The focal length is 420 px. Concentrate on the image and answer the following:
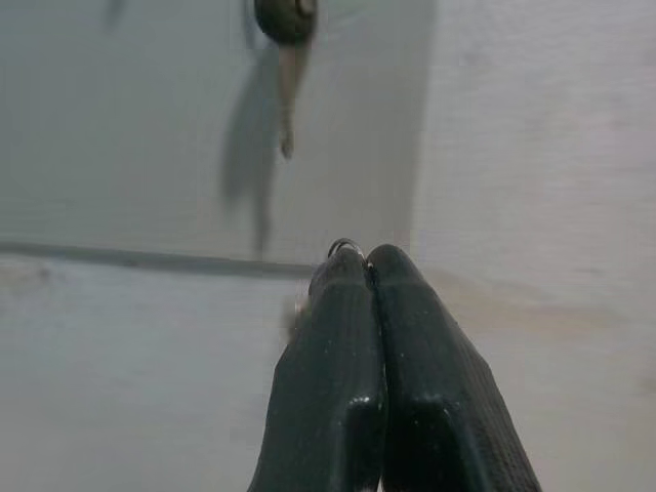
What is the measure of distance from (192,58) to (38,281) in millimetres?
160

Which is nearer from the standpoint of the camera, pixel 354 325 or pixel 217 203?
pixel 354 325

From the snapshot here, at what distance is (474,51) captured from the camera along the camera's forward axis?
0.186m

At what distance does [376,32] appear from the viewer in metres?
0.183

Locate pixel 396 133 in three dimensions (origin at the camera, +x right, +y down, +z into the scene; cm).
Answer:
(3.2, -5.0, 19.8)

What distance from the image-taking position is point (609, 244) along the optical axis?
21.2 centimetres

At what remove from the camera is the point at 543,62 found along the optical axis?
0.187 m

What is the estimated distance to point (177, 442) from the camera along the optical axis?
273 mm

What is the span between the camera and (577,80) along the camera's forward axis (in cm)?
18.8

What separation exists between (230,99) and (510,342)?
0.646ft

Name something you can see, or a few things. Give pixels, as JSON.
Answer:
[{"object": "small metal ring", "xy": [334, 248]}]

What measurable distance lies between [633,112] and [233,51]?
7.27 inches

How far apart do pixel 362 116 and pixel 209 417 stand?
0.205 meters

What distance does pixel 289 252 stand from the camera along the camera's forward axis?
0.220 metres

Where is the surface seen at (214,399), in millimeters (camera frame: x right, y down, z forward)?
(-72, 99, 259)

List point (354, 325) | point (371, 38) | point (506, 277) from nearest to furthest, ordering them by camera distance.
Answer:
point (354, 325) → point (371, 38) → point (506, 277)

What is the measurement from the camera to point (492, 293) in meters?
0.226
